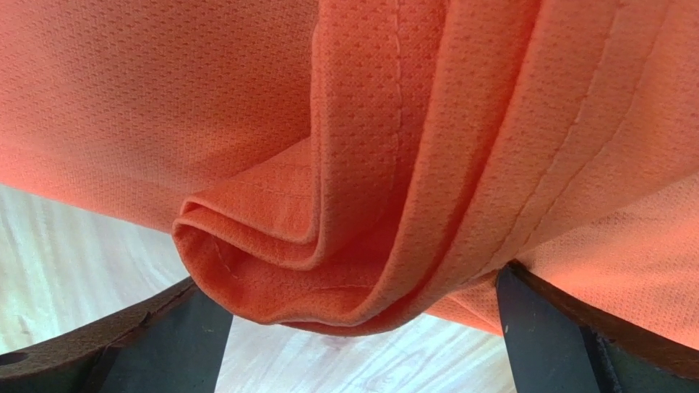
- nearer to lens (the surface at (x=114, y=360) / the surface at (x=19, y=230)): the surface at (x=114, y=360)
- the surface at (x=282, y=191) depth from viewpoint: 4 in
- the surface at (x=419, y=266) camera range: 4 in
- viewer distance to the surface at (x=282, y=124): 4 in
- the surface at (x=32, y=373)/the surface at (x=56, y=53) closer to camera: the surface at (x=32, y=373)
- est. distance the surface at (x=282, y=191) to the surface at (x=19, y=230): 5 in
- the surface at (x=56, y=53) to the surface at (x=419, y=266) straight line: 4 in
